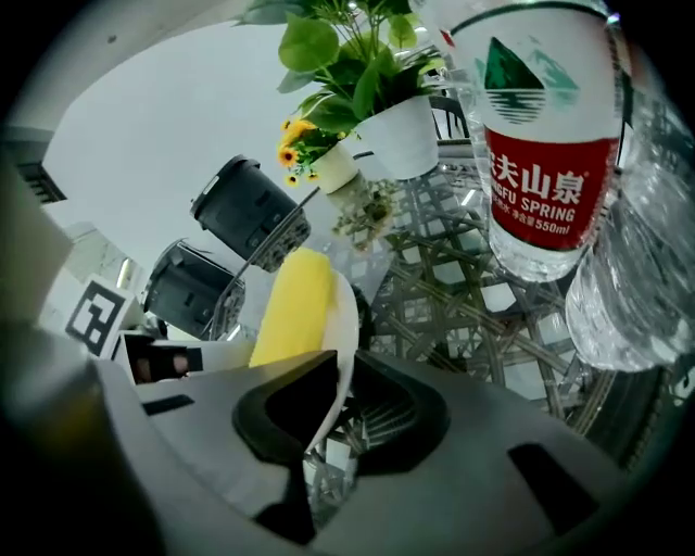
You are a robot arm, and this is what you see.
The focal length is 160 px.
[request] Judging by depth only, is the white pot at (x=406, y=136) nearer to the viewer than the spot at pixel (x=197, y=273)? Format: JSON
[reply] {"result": true}
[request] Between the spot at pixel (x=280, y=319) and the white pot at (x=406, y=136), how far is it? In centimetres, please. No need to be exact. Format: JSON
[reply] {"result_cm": 24}
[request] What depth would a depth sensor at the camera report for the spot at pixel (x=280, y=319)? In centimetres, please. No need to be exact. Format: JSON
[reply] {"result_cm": 13}
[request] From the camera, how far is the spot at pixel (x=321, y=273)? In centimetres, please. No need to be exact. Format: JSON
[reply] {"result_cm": 14}
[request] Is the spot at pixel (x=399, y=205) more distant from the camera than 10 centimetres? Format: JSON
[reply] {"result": true}
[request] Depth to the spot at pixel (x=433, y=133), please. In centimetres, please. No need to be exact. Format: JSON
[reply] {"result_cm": 15}
